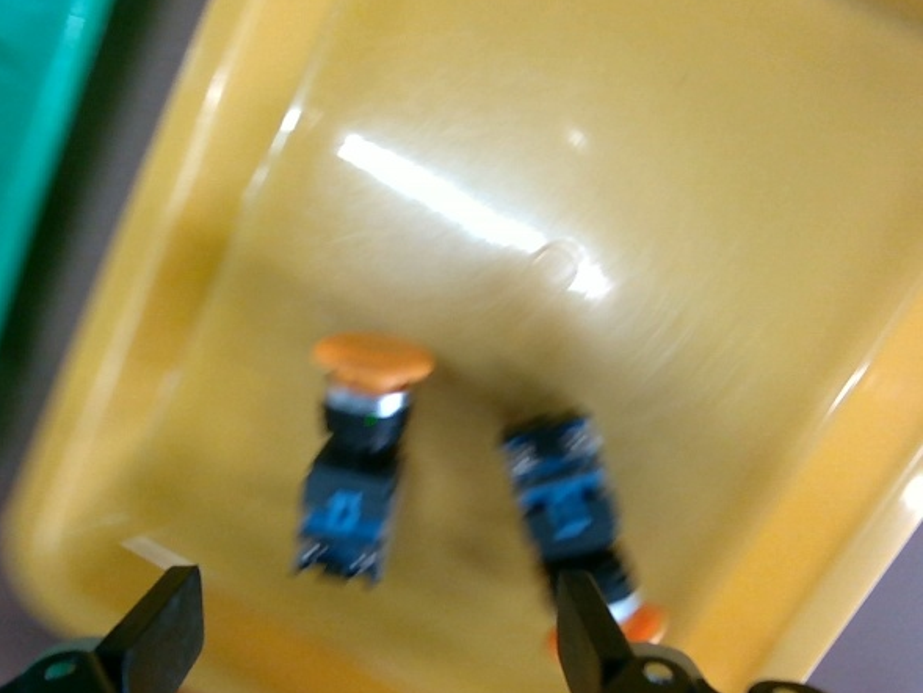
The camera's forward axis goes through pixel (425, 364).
<question>x, y, z in metres of the yellow-orange button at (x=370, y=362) relative to the camera (x right, y down, z forward)?</question>
<answer>(-0.017, 0.000, 0.189)</answer>
